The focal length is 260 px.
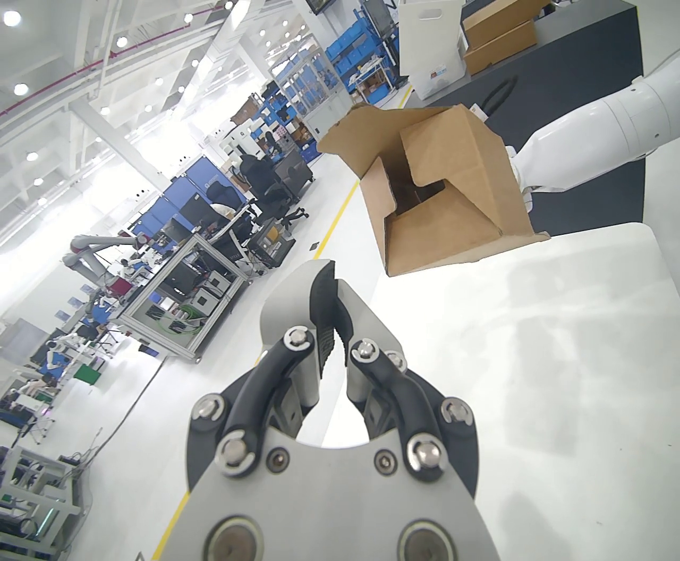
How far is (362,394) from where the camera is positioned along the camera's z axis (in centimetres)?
8.8

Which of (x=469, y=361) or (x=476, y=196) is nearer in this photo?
(x=476, y=196)

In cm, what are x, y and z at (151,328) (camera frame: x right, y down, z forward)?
(-185.2, 45.8, 254.1)

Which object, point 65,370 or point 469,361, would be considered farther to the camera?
point 65,370

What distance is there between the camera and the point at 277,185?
3.699 meters

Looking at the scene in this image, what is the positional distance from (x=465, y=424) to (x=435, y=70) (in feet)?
3.910

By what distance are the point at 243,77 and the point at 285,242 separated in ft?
19.378

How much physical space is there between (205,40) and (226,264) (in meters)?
5.791

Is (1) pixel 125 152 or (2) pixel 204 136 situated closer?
(1) pixel 125 152

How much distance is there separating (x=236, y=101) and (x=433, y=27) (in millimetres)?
7301

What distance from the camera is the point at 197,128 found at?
20.412ft

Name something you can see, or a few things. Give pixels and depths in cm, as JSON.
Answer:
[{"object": "carton", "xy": [457, 175], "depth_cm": 14.4}, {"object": "dark bench", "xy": [574, 69], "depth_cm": 65.0}, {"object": "white paper bag", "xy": [430, 48], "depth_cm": 81.7}]

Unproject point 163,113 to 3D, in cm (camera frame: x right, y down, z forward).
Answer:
(-421.5, -428.4, 606.8)

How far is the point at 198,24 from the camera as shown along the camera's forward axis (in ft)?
16.515

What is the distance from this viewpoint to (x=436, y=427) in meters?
0.064

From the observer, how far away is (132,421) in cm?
284.8

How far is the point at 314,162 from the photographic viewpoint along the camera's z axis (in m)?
5.685

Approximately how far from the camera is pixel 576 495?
0.926 ft
